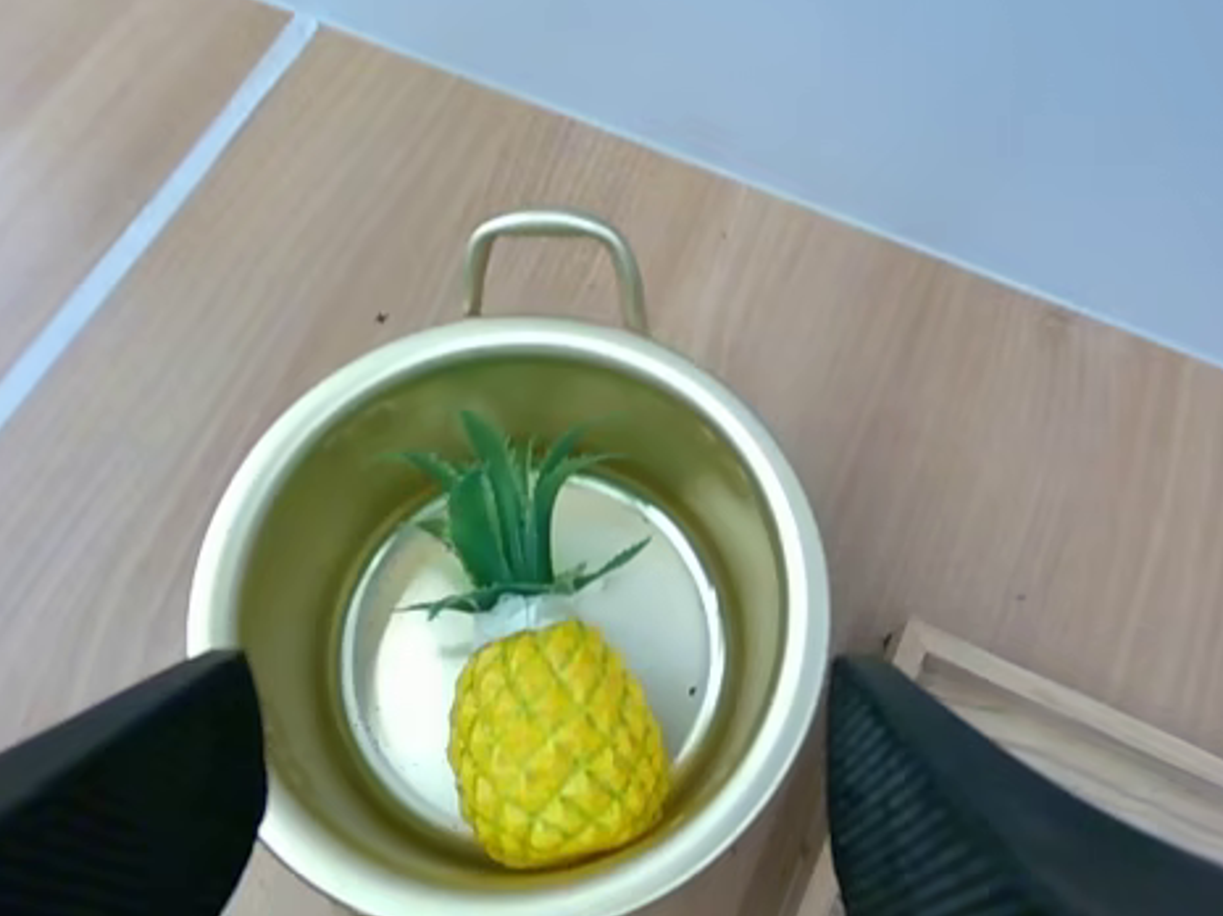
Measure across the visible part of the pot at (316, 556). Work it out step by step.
Real size ≈ 16.4 cm
Edge pixels: (280, 854), (745, 408)
Apparent size = √((745 − 280)² + (854 − 408)²) = 644 px
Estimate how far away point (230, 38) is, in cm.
45.3
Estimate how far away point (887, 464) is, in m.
0.369
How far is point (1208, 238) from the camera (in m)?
0.333
